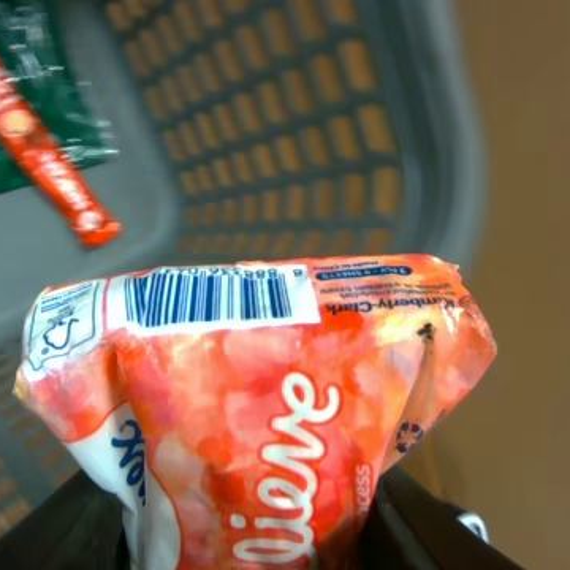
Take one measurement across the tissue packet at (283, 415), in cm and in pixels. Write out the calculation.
True size ≈ 5.7 cm
Opposite edges: (49, 425), (449, 408)
Size in the image = √((449 − 49)² + (425 − 408)²) = 400 px
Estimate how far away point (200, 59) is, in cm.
36.2
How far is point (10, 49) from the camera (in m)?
0.349
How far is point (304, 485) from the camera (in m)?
0.069
